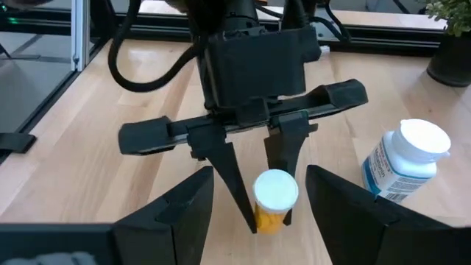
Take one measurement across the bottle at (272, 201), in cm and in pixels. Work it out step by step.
Actual size: about 2.3 cm
Opposite edges: (255, 201), (295, 201)
Size in the image = 295 - 255 = 40 px
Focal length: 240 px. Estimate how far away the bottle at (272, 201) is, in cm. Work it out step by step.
Distance = focal length * actual size / size in the image = 240 * 2.3 / 40 = 13.8 cm
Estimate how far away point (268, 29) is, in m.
0.454
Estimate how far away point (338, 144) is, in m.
0.301
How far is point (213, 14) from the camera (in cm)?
16.3
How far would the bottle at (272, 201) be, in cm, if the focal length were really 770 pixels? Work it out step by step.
Distance = focal length * actual size / size in the image = 770 * 2.3 / 40 = 44.3 cm
